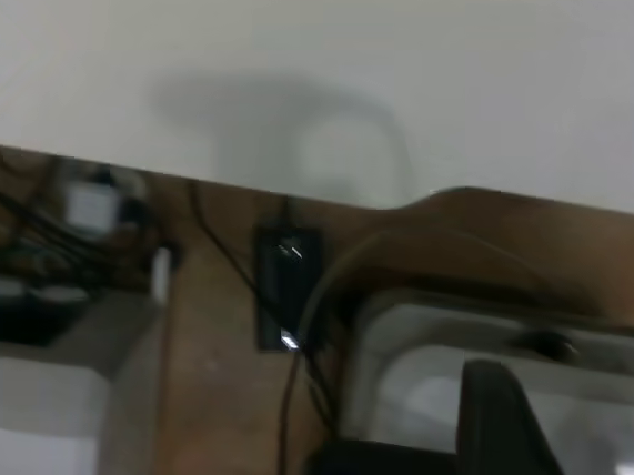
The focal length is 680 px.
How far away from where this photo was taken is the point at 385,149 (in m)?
0.426

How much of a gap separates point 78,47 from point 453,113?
227 mm

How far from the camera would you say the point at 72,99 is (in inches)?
16.24

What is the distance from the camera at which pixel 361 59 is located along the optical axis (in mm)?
414

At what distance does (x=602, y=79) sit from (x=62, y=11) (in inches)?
12.77

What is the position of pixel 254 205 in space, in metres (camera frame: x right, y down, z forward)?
(-0.049, -0.025, 0.538)

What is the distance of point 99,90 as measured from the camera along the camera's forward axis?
0.412 metres

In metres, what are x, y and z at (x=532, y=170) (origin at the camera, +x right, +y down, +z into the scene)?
(0.137, -0.043, 0.432)

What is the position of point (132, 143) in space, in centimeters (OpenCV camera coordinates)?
(-11.2, -5.7, 42.0)

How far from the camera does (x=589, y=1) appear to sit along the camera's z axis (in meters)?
0.413

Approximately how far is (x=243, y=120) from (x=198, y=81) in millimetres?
35

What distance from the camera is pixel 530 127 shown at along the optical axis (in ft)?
1.399

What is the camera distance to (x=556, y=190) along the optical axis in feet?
1.428

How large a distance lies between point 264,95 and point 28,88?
13.8 cm

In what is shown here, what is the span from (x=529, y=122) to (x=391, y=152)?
0.088 m

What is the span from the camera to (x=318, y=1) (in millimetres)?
407

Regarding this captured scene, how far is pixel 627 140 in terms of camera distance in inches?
16.94

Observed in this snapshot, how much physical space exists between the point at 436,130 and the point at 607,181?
116 millimetres
